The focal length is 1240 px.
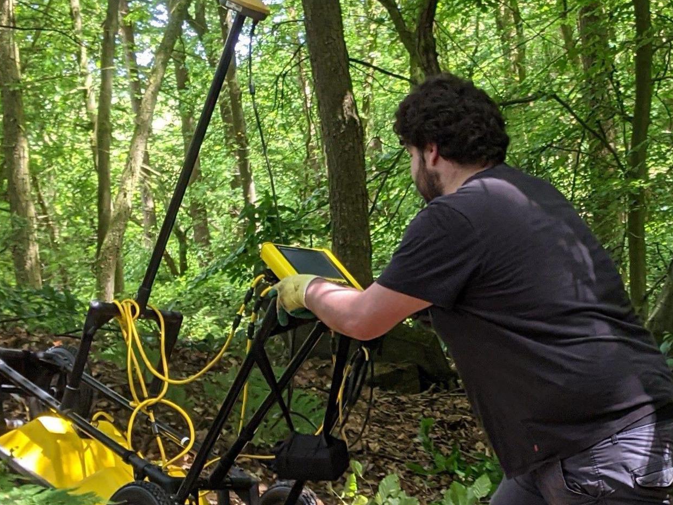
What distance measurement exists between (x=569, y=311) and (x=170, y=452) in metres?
2.11

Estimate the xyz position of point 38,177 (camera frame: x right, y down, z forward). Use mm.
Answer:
(-5320, -1326, 23953)

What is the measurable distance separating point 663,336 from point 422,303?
187 inches

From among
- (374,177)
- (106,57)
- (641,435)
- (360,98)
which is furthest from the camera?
(106,57)

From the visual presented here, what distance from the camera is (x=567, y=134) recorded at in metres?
10.3

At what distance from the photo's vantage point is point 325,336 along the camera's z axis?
4029 millimetres

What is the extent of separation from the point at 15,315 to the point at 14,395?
2330 millimetres

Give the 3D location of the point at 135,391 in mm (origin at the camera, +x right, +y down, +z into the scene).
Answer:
(-718, 512, 4680)

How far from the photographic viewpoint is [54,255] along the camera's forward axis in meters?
23.4

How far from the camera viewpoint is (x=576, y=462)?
3292 mm

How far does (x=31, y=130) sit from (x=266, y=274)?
62.4ft

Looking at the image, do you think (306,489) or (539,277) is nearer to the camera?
(539,277)

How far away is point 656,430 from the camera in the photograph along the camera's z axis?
3322mm

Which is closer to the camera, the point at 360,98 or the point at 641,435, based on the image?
the point at 641,435

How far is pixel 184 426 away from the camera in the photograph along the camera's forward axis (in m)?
5.32

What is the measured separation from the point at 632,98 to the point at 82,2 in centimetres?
1245

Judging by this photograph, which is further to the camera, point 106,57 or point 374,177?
point 106,57

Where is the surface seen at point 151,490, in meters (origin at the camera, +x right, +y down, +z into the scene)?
(-0.56, 0.74, 3.93)

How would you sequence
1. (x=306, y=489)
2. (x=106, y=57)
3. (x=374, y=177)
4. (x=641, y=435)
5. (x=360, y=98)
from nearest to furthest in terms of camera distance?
1. (x=641, y=435)
2. (x=306, y=489)
3. (x=374, y=177)
4. (x=360, y=98)
5. (x=106, y=57)

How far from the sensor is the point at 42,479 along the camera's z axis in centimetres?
465

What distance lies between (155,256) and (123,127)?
21200 mm

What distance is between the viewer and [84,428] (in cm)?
455

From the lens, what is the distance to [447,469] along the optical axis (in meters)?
6.03
